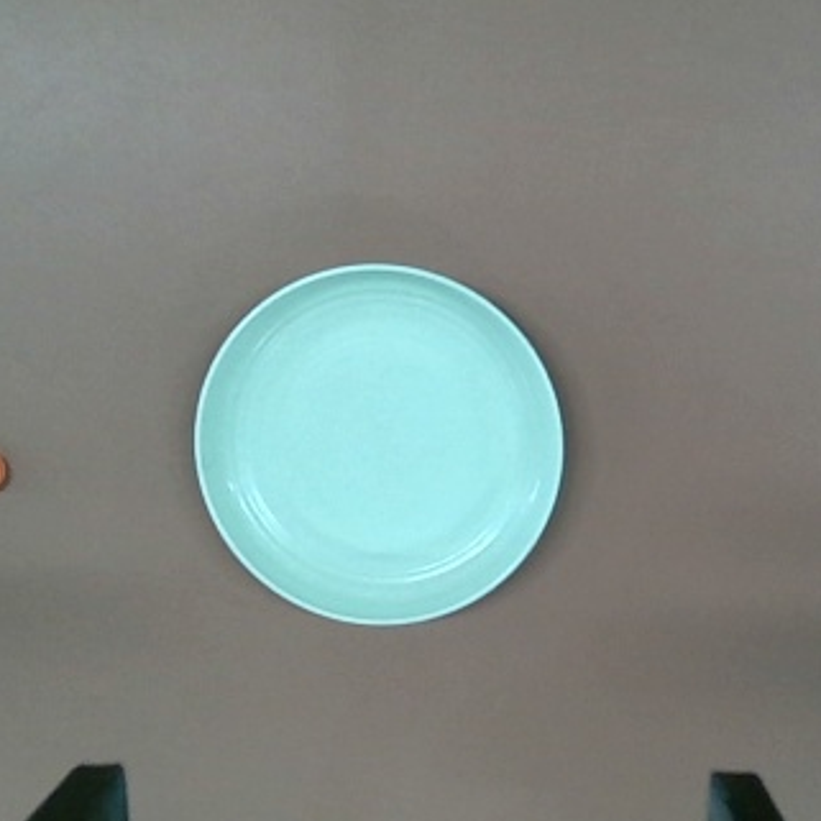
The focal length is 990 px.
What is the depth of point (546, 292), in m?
0.540
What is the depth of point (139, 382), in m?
0.556
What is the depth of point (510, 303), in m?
0.542
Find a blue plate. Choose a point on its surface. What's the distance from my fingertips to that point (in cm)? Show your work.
Where the fingertips would meet: pixel (427, 793), depth ≈ 16.4 cm
Blue plate: pixel (379, 443), depth ≈ 55.2 cm
Ahead = object depth − fingertip depth = 55.2 − 16.4 = 38.8 cm
Right of the fingertips ≈ -5.2 cm
Down from the fingertips ≈ -5.4 cm
Total distance = √(ahead² + right² + down²) = √(38.8² + (-5.2)² + (-5.4)²) = 39.5 cm
